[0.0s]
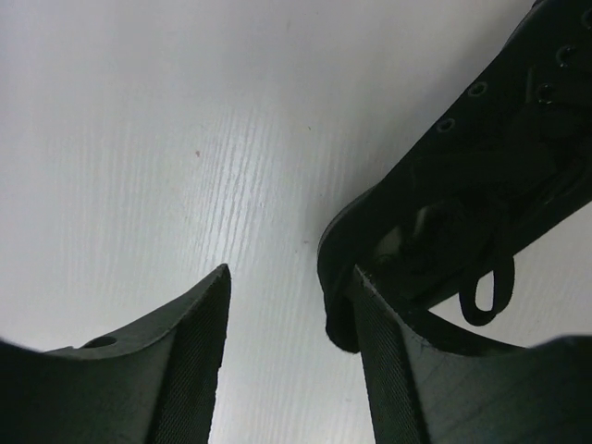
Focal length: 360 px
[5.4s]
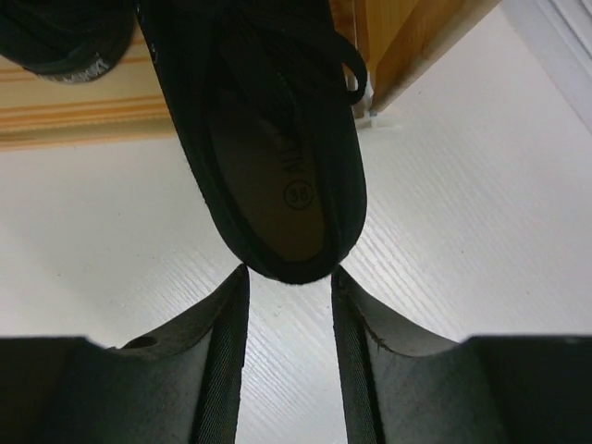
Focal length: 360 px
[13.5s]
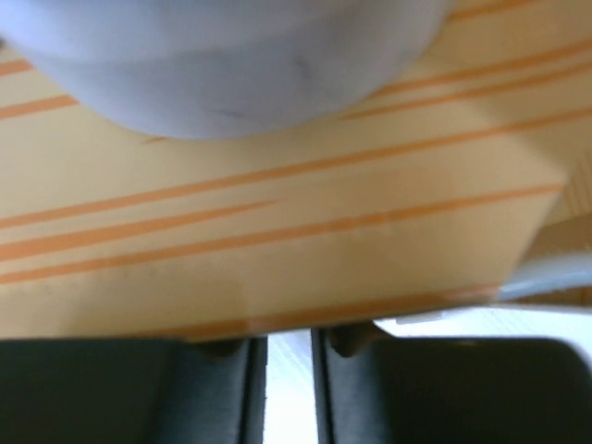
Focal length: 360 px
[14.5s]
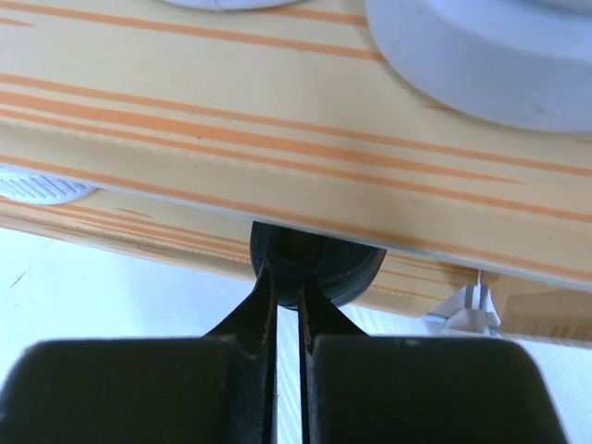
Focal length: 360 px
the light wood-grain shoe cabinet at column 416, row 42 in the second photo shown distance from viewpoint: 9.9 centimetres.
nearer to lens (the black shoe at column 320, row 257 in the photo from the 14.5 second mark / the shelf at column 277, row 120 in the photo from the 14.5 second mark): The shelf.
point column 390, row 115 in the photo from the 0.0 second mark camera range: 19.8 centimetres.
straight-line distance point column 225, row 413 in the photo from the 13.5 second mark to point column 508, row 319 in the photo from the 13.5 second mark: 18.0 centimetres.
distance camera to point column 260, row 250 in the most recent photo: 12.8 centimetres.
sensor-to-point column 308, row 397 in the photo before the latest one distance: 18.9 centimetres.
